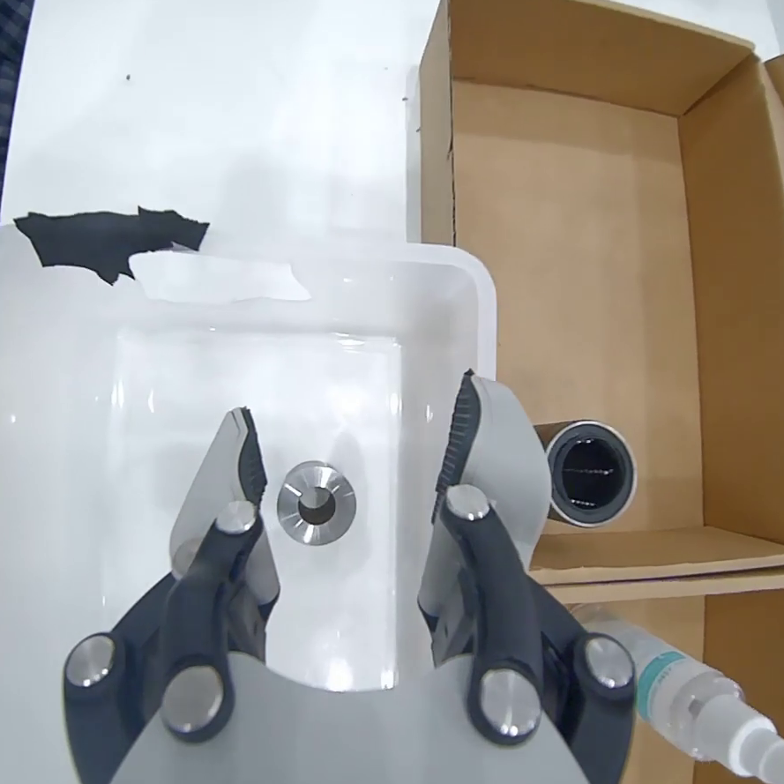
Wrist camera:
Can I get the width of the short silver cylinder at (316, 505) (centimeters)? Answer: It's about 3.8 cm across.
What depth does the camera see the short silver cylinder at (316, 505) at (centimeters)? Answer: I'd estimate 20.2 cm.
